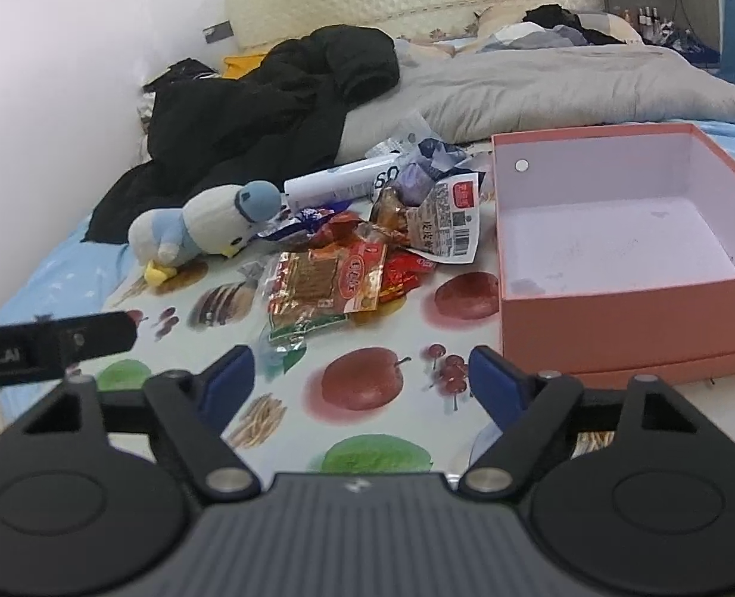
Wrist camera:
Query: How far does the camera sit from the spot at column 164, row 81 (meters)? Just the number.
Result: 1.8
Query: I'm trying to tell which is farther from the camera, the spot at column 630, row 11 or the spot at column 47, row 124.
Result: spot at column 630, row 11
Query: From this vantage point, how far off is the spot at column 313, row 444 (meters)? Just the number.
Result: 0.4
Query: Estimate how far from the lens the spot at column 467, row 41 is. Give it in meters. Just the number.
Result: 1.6
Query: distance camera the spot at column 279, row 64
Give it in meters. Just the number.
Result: 0.9
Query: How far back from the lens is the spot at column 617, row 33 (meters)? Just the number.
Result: 1.2
